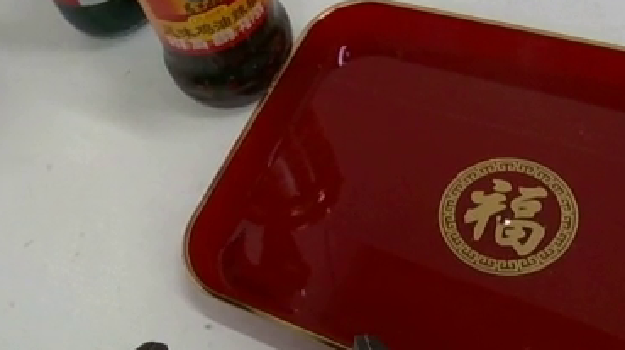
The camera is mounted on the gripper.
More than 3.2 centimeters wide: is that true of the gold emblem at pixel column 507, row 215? Yes
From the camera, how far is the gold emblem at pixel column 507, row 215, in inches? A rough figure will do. 11 inches
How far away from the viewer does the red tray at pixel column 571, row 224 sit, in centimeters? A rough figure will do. 27 centimeters
